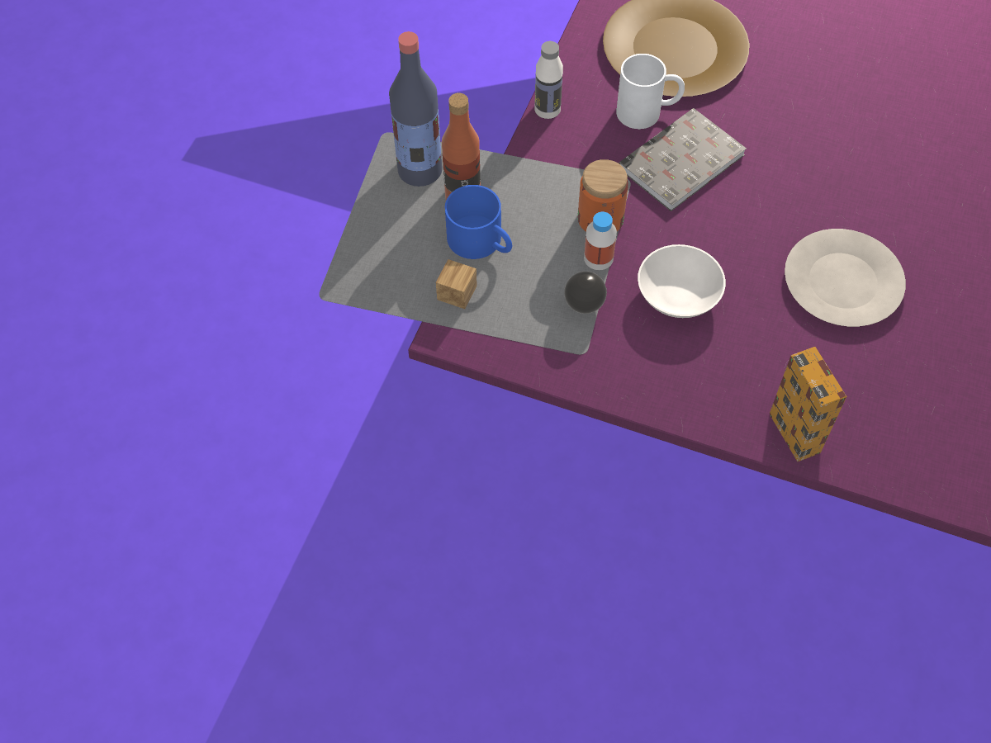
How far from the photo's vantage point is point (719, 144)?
2.161 meters

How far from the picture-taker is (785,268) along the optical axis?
2.029 metres

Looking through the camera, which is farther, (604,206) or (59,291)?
(59,291)

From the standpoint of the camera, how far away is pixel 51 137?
11.010ft

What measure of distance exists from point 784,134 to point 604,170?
0.389 m

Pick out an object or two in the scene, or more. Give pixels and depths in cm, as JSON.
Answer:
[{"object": "mug", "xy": [475, 222], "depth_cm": 209.4}]

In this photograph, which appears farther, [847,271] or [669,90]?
[669,90]

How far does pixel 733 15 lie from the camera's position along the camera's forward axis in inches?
91.31

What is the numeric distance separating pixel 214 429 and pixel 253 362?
19.3 cm

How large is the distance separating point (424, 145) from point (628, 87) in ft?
1.195

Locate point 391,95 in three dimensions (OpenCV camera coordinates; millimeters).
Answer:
(-163, -434, 1987)

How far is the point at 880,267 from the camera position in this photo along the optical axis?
2037 mm

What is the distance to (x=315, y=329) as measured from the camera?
3038 mm

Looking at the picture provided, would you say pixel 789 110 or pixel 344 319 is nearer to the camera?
pixel 789 110

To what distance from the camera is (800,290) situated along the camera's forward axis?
2.011m

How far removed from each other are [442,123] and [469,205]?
53.28 inches

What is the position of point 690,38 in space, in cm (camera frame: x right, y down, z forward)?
(35.6, -60.8, 230.7)

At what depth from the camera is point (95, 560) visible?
8.980ft
